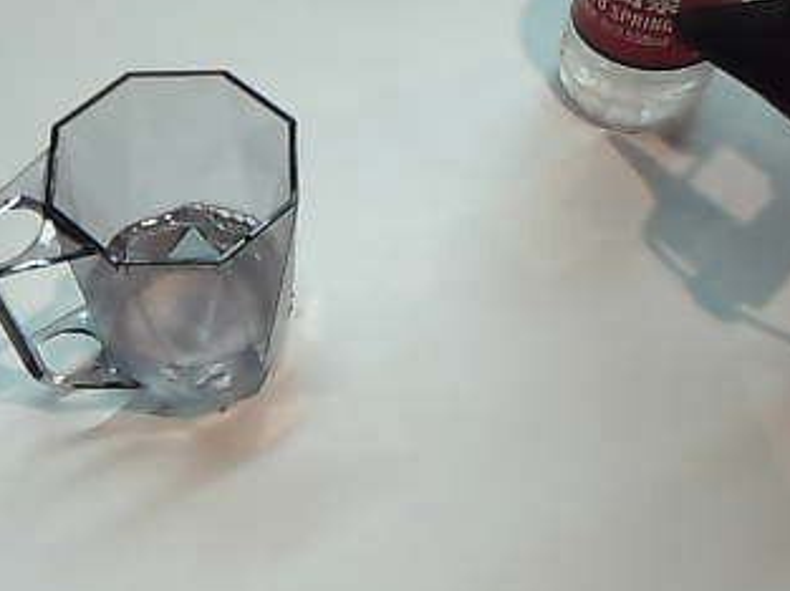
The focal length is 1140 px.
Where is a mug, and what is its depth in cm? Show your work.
Location: (162, 190)
Endpoints: (131, 74), (131, 390)
Size in the image = 390 - 74 = 316 px
True size: about 11.1 cm
Depth = focal length * true size / size in the image = 1140 * 11.1 / 316 = 40.0 cm
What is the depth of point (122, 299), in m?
0.352
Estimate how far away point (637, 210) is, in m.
0.464
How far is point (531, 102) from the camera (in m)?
0.496
